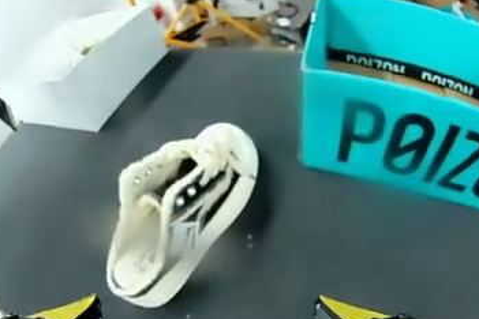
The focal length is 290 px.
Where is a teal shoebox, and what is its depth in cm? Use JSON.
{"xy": [425, 130], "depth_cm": 23.2}
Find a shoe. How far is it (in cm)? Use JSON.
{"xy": [183, 195], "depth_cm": 29.0}
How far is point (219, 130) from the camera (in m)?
0.350
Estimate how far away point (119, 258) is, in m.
0.314
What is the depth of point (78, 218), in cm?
42.4
